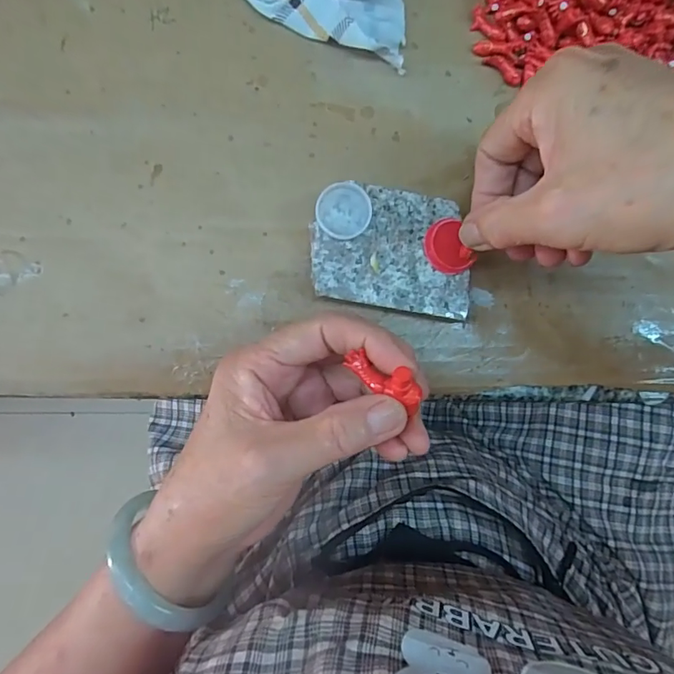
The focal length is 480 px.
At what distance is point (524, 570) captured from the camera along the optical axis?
12.71 inches

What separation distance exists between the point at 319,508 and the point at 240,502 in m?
0.156

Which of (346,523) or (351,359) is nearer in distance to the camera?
(351,359)

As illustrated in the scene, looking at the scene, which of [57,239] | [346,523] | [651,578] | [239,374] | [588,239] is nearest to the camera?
[588,239]

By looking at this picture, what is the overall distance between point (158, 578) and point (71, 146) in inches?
8.20

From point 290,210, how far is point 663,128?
166 millimetres

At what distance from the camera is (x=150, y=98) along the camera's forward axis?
0.245 meters

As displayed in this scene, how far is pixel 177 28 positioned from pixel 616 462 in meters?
0.420

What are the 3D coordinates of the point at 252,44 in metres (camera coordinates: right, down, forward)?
(-0.045, -0.154, 0.253)

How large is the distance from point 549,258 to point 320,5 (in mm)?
175

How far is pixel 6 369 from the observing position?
0.237 metres

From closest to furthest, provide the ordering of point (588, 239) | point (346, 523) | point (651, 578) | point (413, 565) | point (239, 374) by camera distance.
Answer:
point (588, 239) < point (239, 374) < point (413, 565) < point (346, 523) < point (651, 578)

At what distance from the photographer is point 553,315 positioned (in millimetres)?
274

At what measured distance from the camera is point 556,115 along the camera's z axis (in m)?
0.166

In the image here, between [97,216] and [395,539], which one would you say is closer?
[97,216]

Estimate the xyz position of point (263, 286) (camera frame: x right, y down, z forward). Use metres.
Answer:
(-0.039, -0.026, 0.252)

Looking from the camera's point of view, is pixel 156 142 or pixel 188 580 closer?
pixel 188 580

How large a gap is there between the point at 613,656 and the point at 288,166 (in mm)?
267

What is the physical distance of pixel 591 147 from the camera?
158 millimetres

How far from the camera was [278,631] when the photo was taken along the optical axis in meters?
0.188

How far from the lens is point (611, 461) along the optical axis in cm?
38.1

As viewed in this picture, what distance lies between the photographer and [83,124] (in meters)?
0.242

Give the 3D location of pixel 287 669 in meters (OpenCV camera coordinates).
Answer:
(-0.018, 0.122, 0.177)
